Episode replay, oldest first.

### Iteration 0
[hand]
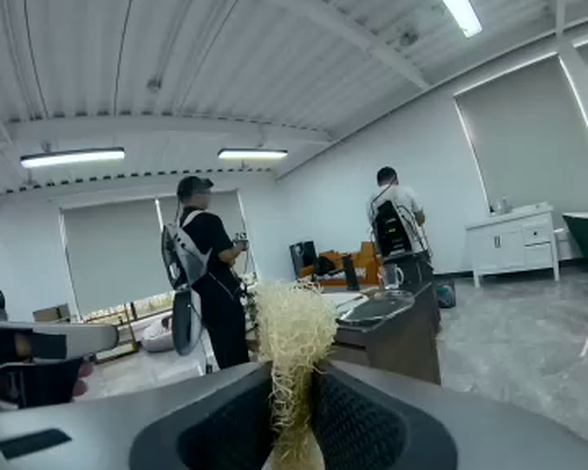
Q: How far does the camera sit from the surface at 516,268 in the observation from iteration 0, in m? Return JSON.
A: {"value_m": 2.17}
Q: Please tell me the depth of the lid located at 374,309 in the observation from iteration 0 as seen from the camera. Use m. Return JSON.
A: {"value_m": 0.83}

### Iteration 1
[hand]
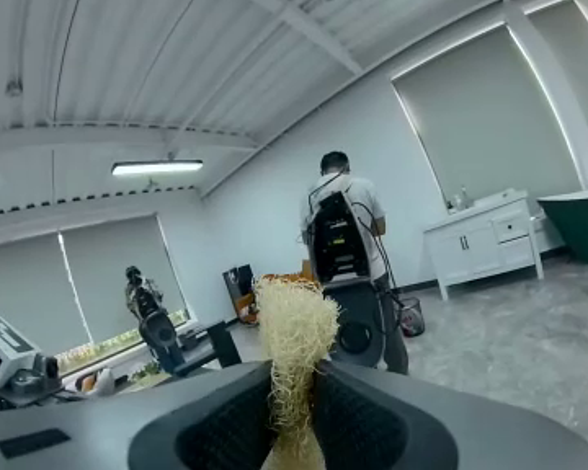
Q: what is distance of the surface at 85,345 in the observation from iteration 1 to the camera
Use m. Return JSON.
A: {"value_m": 2.97}
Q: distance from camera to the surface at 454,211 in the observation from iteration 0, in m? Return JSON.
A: {"value_m": 3.12}
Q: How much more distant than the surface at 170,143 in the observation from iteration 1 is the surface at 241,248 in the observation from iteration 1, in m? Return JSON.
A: {"value_m": 1.96}
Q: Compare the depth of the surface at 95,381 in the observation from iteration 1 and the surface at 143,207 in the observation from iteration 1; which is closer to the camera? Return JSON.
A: {"value": "surface at 95,381 in the observation from iteration 1"}
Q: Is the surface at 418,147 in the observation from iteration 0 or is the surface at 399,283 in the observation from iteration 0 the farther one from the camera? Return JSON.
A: {"value": "surface at 418,147 in the observation from iteration 0"}
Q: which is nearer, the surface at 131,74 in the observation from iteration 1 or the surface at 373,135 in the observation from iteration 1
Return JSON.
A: {"value": "surface at 131,74 in the observation from iteration 1"}
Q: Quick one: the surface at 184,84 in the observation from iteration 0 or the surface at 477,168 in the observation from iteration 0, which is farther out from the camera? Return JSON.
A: {"value": "surface at 477,168 in the observation from iteration 0"}
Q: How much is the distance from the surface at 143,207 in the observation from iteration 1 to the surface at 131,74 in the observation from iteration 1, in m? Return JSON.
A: {"value_m": 2.84}
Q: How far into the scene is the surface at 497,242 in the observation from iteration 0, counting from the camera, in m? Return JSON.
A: {"value_m": 2.32}
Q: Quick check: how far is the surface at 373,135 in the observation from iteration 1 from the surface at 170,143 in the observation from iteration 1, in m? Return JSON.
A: {"value_m": 2.48}
